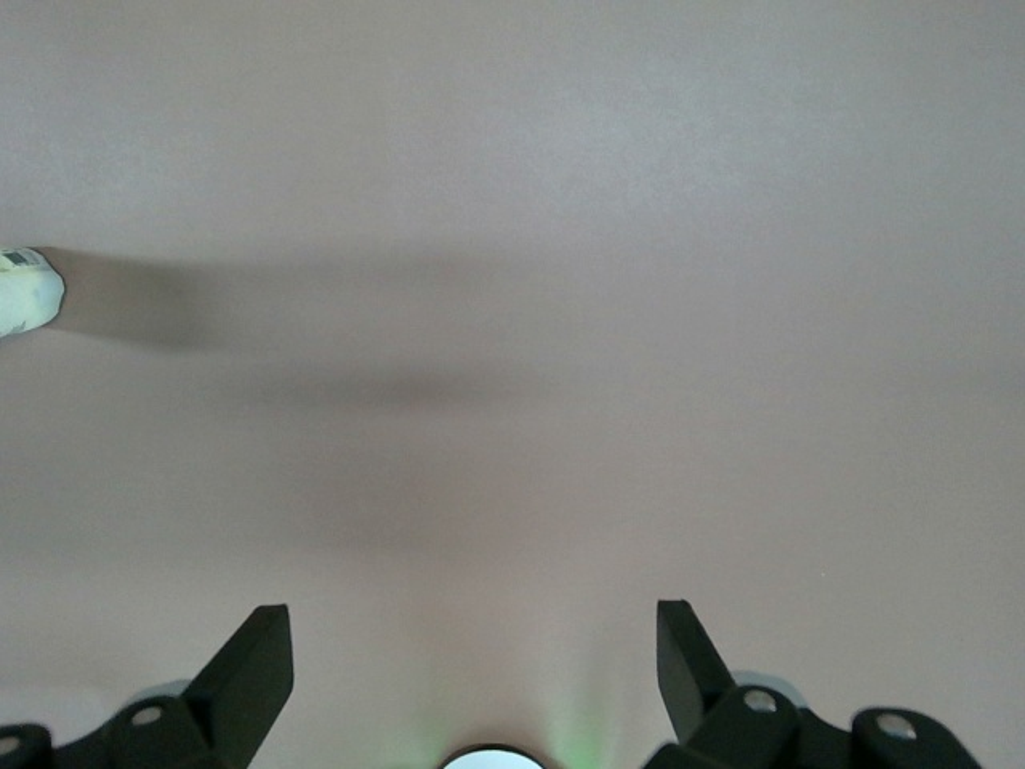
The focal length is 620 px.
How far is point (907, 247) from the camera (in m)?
0.542
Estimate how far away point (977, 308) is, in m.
0.557
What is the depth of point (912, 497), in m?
0.614
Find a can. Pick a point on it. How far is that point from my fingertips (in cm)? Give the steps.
Where the fingertips would meet: at (475, 612), depth ≈ 16.4 cm
Can: at (23, 293), depth ≈ 51.0 cm
Forward = object depth − fingertip depth = 51.0 − 16.4 = 34.6 cm
Right of the fingertips ≈ -39.9 cm
Down from the fingertips ≈ -13.7 cm
Total distance = √(forward² + right² + down²) = √(34.6² + (-39.9)² + (-13.7)²) = 54.6 cm
